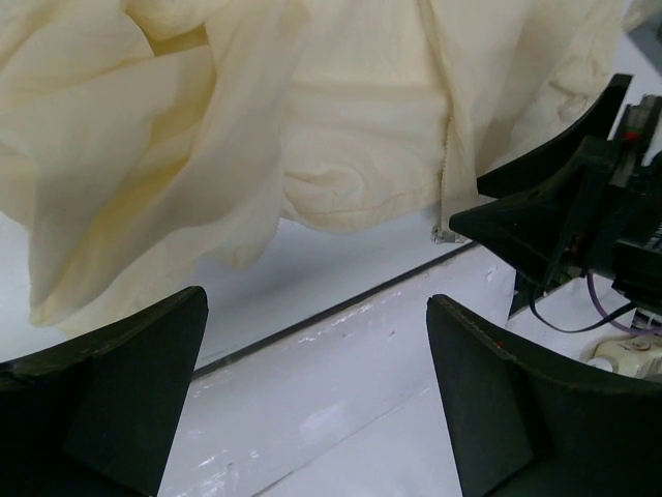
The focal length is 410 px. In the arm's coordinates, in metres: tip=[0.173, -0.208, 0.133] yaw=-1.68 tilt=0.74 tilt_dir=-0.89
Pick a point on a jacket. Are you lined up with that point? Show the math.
Jacket: pixel (310, 114)
Where the gripper would land if lowered vertically: (213, 216)
Offset right in the image ~ 0.067 m
Offset up in the image ~ 0.057 m
Image right, in the arm's axes = (cos(yaw), sin(yaw)) = (cos(-1.68), sin(-1.68)) = (-0.109, -0.994)
Image up, in the arm's axes = (-sin(yaw), cos(yaw)) = (0.994, -0.109)
Move = offset right * image right + offset up * image up = 0.067 * (-0.109, -0.994) + 0.057 * (0.994, -0.109) = (0.049, -0.073) m
Target = tip + move = (0.173, -0.208) + (0.049, -0.073) = (0.222, -0.281) m
Distance to move = sqrt(0.049**2 + (-0.073)**2) = 0.088 m
Lined up (within 0.02 m)? 0.088 >= 0.02, so no
